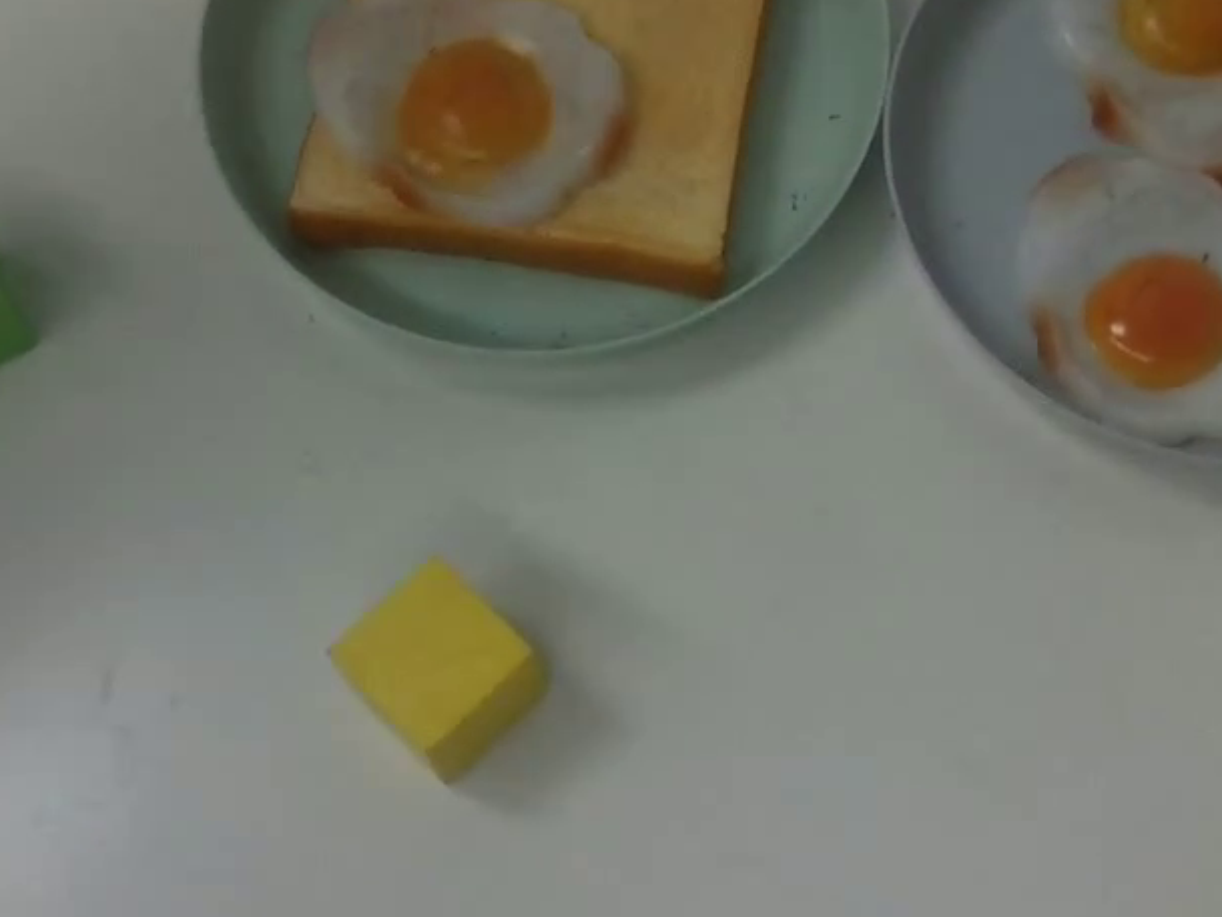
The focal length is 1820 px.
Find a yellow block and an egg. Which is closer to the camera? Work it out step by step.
Yellow block: at (432, 655), depth ~ 42.3 cm
Egg: at (468, 83), depth ~ 48.0 cm
Compare the depths: 42.3 < 48.0
Closer to the camera: yellow block
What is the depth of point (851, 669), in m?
0.46
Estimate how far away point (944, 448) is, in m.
0.47
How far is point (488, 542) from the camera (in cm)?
46.9
